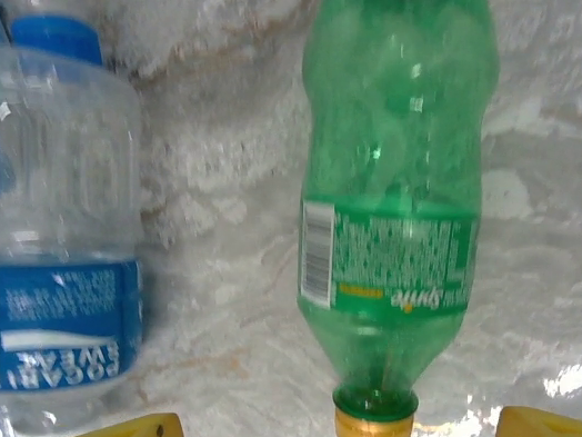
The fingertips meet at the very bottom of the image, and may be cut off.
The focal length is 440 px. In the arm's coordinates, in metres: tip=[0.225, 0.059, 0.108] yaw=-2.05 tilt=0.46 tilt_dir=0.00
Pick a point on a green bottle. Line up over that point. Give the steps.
Green bottle: pixel (399, 72)
Spot straight below the gripper: (372, 370)
Error right in the image ≈ 0.011 m
Error up in the image ≈ 0.090 m
Image right, in the arm's axes = (cos(yaw), sin(yaw)) = (cos(-2.05), sin(-2.05)) = (-0.461, -0.887)
Image up, in the arm's axes = (-sin(yaw), cos(yaw)) = (0.887, -0.461)
Move = error right × image right + error up × image up = 0.011 × (-0.461, -0.887) + 0.090 × (0.887, -0.461) = (0.075, -0.051) m
Target = tip + move = (0.225, 0.059) + (0.075, -0.051) = (0.300, 0.008) m
Length of the move = √(0.075² + (-0.051)²) = 0.091 m
Lined up before the move (within 0.02 m)? 0.091 ≥ 0.02, so no
